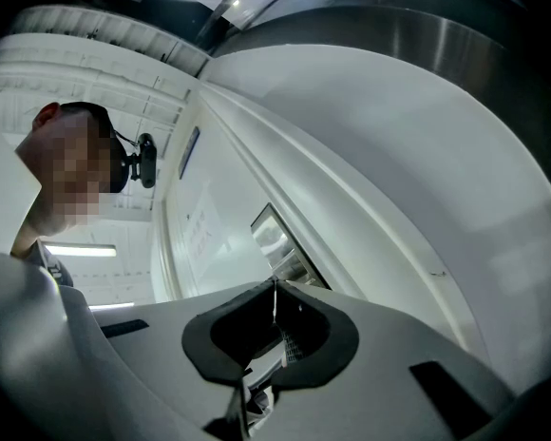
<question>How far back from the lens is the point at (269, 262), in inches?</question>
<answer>~10.1 inches</answer>
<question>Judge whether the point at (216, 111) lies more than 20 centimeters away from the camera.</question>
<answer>yes</answer>
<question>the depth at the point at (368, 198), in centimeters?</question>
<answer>~12.0 centimeters</answer>
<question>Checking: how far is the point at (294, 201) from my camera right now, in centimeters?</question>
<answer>~19.3 centimeters</answer>
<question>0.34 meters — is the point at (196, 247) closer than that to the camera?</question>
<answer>no</answer>
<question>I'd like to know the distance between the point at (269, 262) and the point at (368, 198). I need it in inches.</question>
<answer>~7.6 inches</answer>
